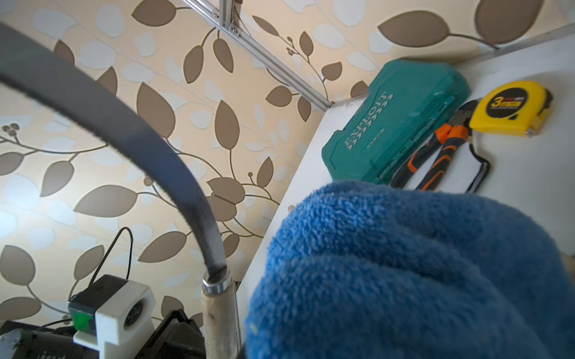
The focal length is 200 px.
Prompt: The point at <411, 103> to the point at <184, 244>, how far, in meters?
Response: The distance is about 0.777 m.

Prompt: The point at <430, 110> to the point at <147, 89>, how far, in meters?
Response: The distance is about 0.737 m.

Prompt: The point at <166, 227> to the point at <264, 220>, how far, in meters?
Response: The distance is about 0.343 m.

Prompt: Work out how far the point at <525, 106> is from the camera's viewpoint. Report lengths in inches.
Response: Somewhere near 8.3 in.

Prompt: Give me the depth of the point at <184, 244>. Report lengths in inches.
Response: Estimated at 28.3 in.

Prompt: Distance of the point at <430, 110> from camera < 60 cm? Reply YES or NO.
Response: YES

